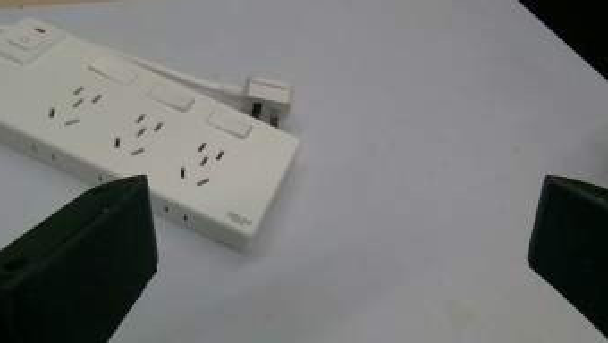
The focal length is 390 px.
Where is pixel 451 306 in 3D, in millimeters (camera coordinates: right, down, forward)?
(100, 92, 256)

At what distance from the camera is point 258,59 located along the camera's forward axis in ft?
1.146

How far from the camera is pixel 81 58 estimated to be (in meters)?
0.272

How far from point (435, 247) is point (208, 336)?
16.8 cm

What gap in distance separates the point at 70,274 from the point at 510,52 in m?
0.525

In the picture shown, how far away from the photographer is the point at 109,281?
75mm

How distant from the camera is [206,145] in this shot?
0.834ft

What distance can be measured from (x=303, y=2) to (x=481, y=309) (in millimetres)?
338

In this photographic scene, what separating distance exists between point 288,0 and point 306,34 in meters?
0.054

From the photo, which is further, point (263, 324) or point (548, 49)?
point (548, 49)

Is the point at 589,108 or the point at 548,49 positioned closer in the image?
the point at 589,108

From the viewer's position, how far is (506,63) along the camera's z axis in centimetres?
45.3

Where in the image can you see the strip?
(118, 133)

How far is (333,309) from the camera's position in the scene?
0.236 metres

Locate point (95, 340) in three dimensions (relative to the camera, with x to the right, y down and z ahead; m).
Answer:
(-0.038, 0.031, 0.070)

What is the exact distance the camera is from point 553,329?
0.866 ft

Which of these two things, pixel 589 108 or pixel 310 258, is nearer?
pixel 310 258

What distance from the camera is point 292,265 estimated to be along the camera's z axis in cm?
24.6
